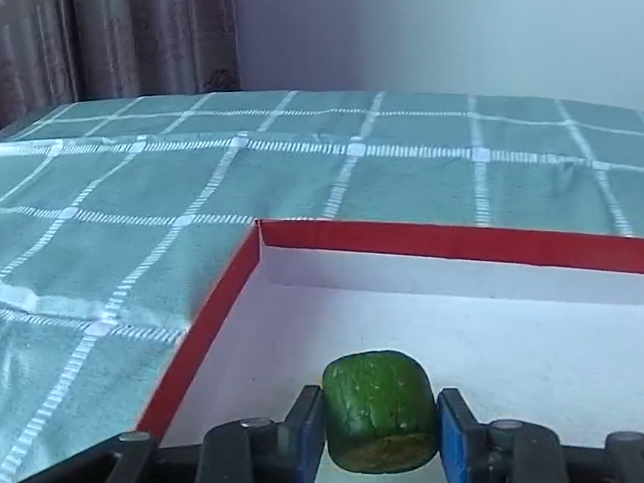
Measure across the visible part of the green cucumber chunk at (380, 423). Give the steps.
Physical span ≈ 3.2 cm
Opposite edges: (373, 350), (386, 473)
Span in pixels = √((386 − 373)² + (473 − 350)²) = 124 px
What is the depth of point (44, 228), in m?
0.311
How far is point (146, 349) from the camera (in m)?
0.223
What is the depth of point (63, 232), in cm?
30.7
